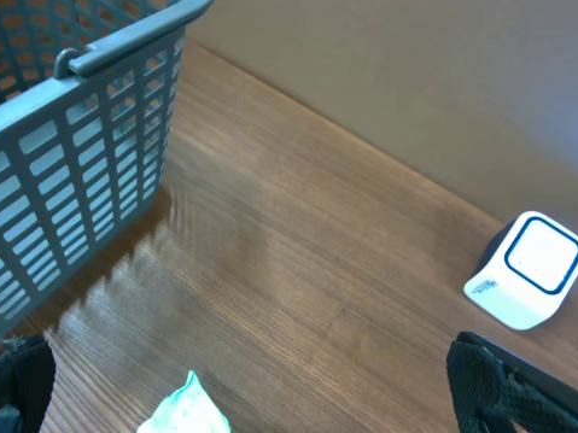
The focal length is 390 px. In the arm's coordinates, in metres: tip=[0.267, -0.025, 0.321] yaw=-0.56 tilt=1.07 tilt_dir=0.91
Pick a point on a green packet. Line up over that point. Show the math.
Green packet: at (185, 413)
Going straight down, the gripper lands: below the image
Gap right in the image ≈ -0.006 m
Gap up in the image ≈ 0.028 m
Image right, in the arm's axes = (cos(yaw), sin(yaw)) = (cos(-0.56), sin(-0.56)) = (0.847, -0.531)
Image up, in the arm's axes = (-sin(yaw), cos(yaw)) = (0.531, 0.847)
Move = gap right * image right + gap up * image up = -0.006 * (0.847, -0.531) + 0.028 * (0.531, 0.847) = (0.010, 0.027) m
Goal = tip + move = (0.267, -0.025) + (0.010, 0.027) = (0.277, 0.002) m
Length of the move = sqrt(0.010^2 + 0.027^2) = 0.029 m
Lined up to begin with (within 0.02 m)? 0.029 >= 0.02, so no
